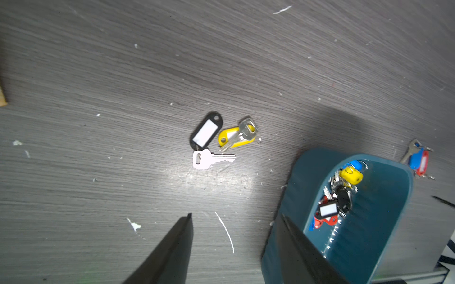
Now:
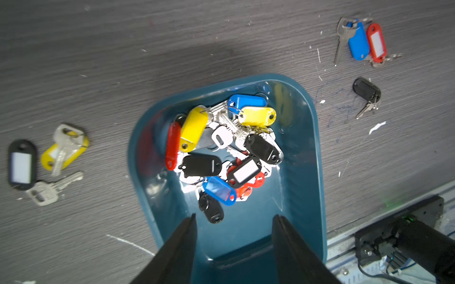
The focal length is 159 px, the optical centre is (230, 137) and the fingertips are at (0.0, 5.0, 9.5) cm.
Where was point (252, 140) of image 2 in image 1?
[342, 190]
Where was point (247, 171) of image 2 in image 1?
[329, 210]
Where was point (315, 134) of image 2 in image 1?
[401, 212]
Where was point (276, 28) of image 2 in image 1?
[385, 126]
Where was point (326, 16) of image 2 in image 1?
[409, 133]
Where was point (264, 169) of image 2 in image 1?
[339, 214]
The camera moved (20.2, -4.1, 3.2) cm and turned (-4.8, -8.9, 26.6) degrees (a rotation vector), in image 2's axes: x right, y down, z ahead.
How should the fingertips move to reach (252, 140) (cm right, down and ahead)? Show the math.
Same point in image 1: (342, 190)
Lens distortion: small
Without the rotation = (342, 190) rotated by (4.8, 8.9, -26.6) degrees = (393, 114)
Disparity in x = 393 - 252 = 141 px
Pixels from centre = 393 - 230 = 163 px
Depth = (focal length · move right - pixels from centre · move ahead) / disparity = (159 · 20.2 - 163 · 3.2) / 141 = (3211.8 - 521.6) / 141 = 2690.2 / 141 = 19.1 cm
Right of the camera = (x - centre x) · depth / focal length = (252 - 230) · 19.1 / 159 = 2.6 cm
Down from the camera = (y - centre y) · depth / focal length = (140 - 137) · 19.1 / 159 = 0.4 cm
From the fingertips = (right, down, depth) - fingertips = (2.6, 0.4, 19.1) - (0.0, 5.0, 9.5) = (2.6, -4.6, 9.6) cm
Would closing now pinch that exact spot? no
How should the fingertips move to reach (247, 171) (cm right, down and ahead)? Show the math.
Same point in image 1: (329, 210)
Lens distortion: small
Without the rotation = (329, 210) rotated by (4.8, 8.9, -26.6) degrees = (387, 141)
Disparity in x = 387 - 247 = 140 px
Pixels from centre = 387 - 230 = 157 px
Depth = (focal length · move right - pixels from centre · move ahead) / disparity = (159 · 20.2 - 157 · 3.2) / 140 = (3211.8 - 502.4) / 140 = 2709.4 / 140 = 19.4 cm
Right of the camera ≈ 2.0 cm
Down from the camera ≈ 3.9 cm
From the fingertips = (right, down, depth) - fingertips = (2.0, 3.9, 19.4) - (0.0, 5.0, 9.5) = (2.0, -1.1, 9.9) cm
Would closing now pinch that exact spot? no
